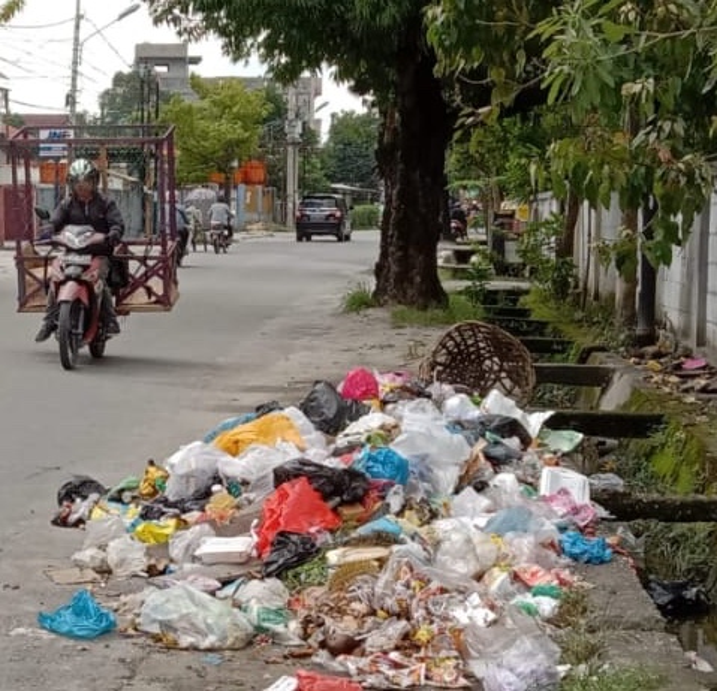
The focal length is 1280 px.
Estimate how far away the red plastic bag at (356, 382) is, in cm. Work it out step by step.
Endpoints: (337, 387), (379, 387)
Real size: about 27.4 cm
Size in pixels = 379 - 337 = 42 px
Depth = focal length * real size / size in pixels = 1280 * 27.4 / 42 = 835.0 cm
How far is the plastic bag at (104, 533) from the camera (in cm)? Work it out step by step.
Endpoints: (83, 537), (126, 527)
Real size: about 20.3 cm
Size in pixels = sqrt((126 - 83)^2 + (537 - 527)^2) = 44 px
Depth = focal length * real size / size in pixels = 1280 * 20.3 / 44 = 590.5 cm
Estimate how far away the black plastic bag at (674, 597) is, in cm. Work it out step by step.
Endpoints: (650, 597), (709, 602)
Real size: about 28.4 cm
Size in pixels = sqrt((709 - 650)^2 + (602 - 597)^2) = 59 px
Depth = focal length * real size / size in pixels = 1280 * 28.4 / 59 = 616.1 cm
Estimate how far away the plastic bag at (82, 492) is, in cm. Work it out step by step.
Endpoints: (56, 502), (107, 489)
Real size: about 27.4 cm
Size in pixels = sqrt((107 - 56)^2 + (502 - 489)^2) = 53 px
Depth = focal length * real size / size in pixels = 1280 * 27.4 / 53 = 661.7 cm
